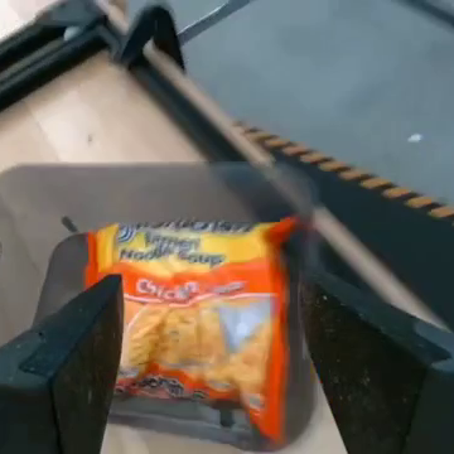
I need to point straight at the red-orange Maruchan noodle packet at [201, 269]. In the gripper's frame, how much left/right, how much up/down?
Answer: Right by 0.6 centimeters and down by 4.0 centimeters.
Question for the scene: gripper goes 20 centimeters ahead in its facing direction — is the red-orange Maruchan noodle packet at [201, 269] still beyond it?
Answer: No.
